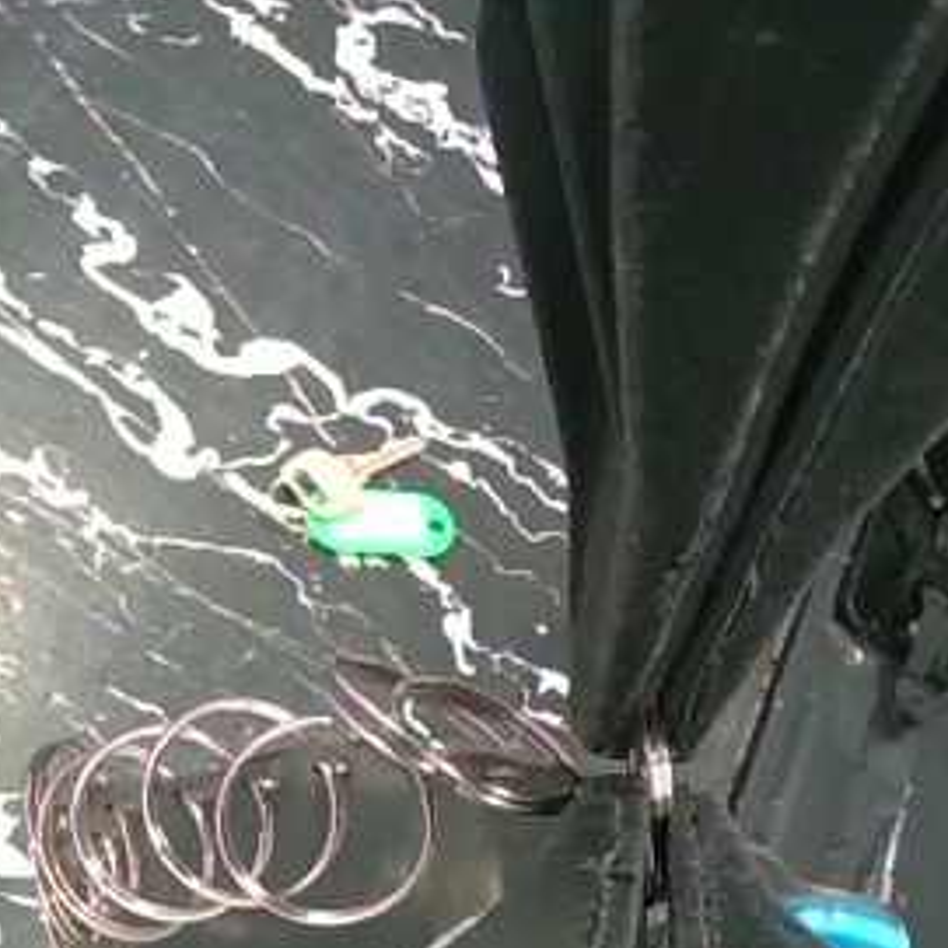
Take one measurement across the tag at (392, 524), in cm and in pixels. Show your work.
Physical span ≈ 4.9 cm
Edges: (306, 524), (456, 524)
Span in pixels = 456 - 306 = 150 px
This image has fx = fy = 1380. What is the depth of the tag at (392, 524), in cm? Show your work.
Distance from the camera = focal length * physical span / span in pixels = 1380 * 4.9 / 150 = 45.1 cm
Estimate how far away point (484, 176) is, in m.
0.511
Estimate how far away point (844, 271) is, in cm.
9.8
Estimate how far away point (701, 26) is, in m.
0.078
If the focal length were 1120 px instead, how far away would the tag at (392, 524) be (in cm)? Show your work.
Distance from the camera = focal length * physical span / span in pixels = 1120 * 4.9 / 150 = 36.6 cm
